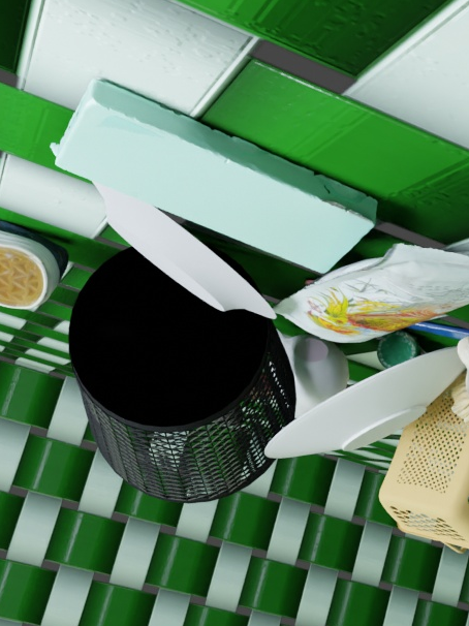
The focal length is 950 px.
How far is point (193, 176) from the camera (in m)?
0.568
